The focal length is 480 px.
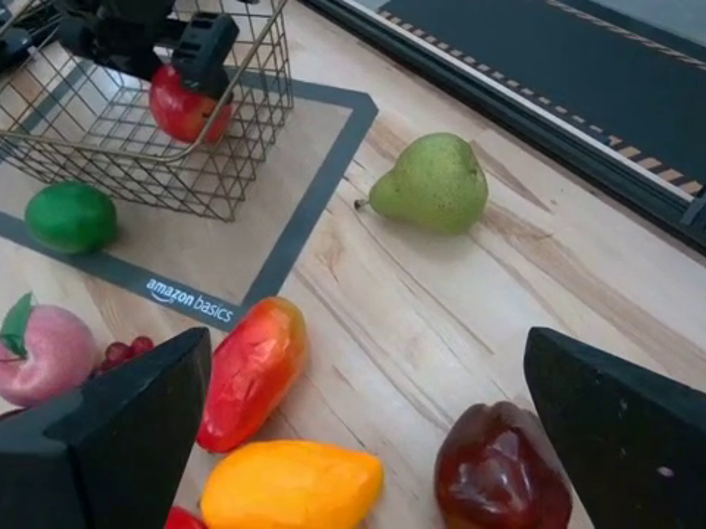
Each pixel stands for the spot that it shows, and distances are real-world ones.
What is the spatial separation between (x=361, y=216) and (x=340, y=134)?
107 mm

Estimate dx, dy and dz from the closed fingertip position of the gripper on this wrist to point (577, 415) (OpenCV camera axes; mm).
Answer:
(37, 9, -19)

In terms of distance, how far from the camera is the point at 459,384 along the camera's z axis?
35.3 centimetres

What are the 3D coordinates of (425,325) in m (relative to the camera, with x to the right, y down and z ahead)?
(0.056, 0.048, 0.379)

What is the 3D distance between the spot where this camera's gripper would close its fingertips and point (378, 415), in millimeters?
255

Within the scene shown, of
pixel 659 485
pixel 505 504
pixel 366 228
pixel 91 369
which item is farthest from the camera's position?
pixel 366 228

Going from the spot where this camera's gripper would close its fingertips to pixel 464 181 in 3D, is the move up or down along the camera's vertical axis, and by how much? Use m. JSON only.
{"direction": "up", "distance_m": 0.082}

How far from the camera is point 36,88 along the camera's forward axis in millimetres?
599

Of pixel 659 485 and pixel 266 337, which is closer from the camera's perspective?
pixel 659 485

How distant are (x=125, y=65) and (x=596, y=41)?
1.773 metres

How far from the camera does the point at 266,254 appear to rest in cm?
42.8

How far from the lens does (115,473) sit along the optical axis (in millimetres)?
65

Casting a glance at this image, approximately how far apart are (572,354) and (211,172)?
0.445 metres

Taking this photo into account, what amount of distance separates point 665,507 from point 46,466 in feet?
0.273

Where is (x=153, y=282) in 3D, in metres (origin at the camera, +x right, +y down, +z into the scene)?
(-0.181, 0.017, 0.426)

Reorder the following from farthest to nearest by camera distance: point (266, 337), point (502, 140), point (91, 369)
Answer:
1. point (502, 140)
2. point (91, 369)
3. point (266, 337)

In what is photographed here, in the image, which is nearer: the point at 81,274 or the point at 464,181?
the point at 464,181

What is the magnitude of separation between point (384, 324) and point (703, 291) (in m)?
0.237

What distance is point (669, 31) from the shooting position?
67.17 inches

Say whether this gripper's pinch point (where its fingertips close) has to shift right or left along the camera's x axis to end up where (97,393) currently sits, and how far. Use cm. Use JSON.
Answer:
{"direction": "left", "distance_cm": 4.3}

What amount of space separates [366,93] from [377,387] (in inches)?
12.57

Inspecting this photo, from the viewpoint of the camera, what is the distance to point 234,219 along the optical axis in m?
0.452

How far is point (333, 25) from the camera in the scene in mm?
587

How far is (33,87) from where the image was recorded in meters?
0.602

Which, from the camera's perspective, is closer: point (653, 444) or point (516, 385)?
point (653, 444)

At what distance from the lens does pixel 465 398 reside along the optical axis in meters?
0.347

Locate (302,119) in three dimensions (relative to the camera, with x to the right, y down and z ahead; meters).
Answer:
(-0.055, -0.154, 0.510)
